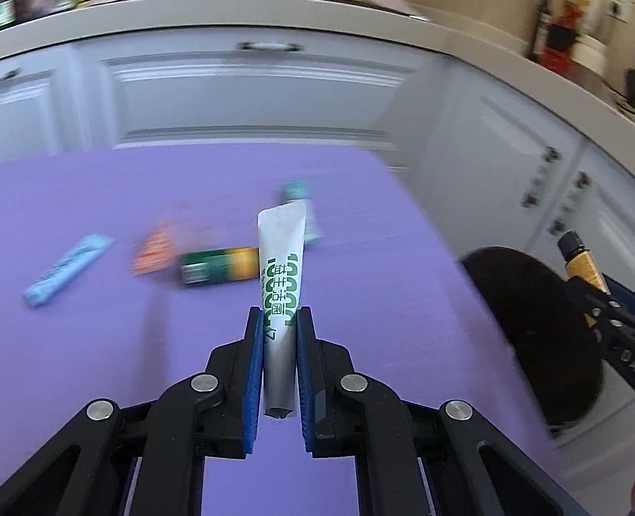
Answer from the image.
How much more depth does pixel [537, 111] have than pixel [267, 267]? 327 mm more distance.
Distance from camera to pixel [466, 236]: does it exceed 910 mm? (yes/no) No
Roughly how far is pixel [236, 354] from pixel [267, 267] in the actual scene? 46 mm
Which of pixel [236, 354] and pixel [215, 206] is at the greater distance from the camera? Pixel [215, 206], I'd say.
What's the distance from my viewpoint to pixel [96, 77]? About 488 mm from the camera.
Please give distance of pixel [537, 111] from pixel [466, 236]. Roughly 318 mm.
